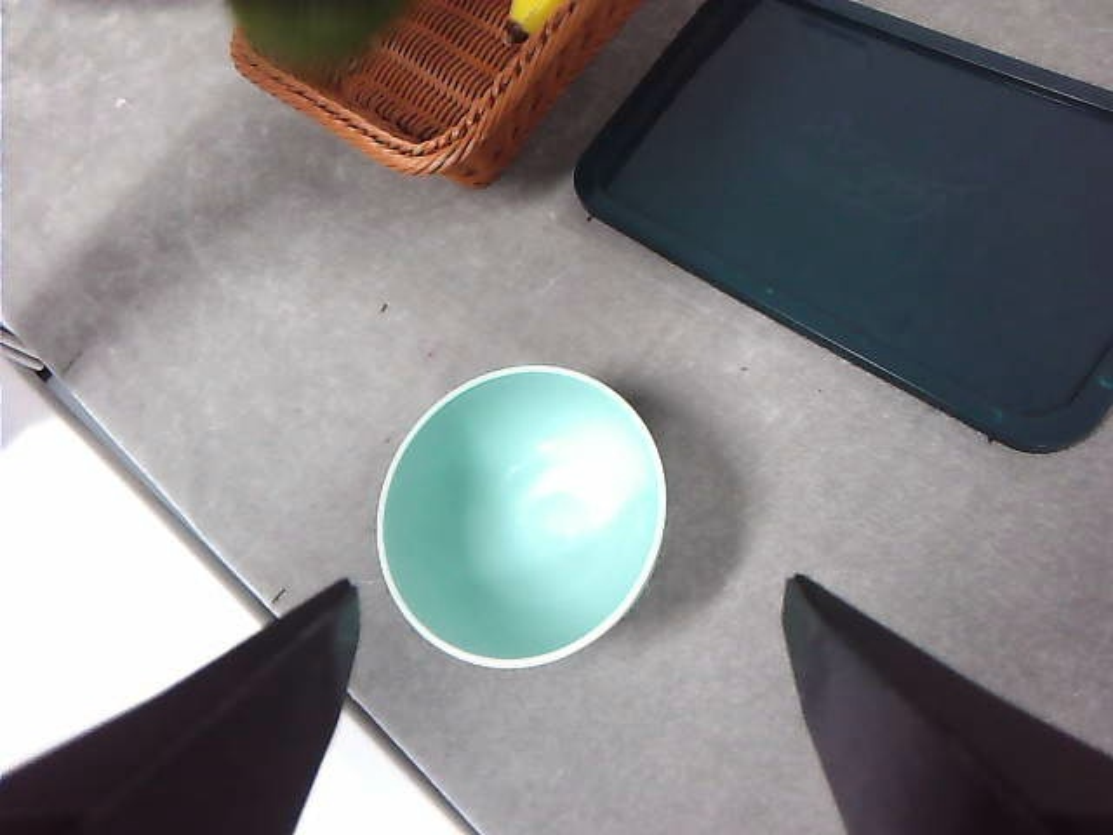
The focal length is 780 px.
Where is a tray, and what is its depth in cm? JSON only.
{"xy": [870, 193], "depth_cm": 36.9}
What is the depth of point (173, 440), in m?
0.438
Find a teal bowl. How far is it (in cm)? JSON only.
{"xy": [524, 512], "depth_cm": 36.2}
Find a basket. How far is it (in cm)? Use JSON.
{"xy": [437, 89], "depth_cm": 46.0}
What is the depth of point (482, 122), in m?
0.372
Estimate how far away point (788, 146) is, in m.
0.390
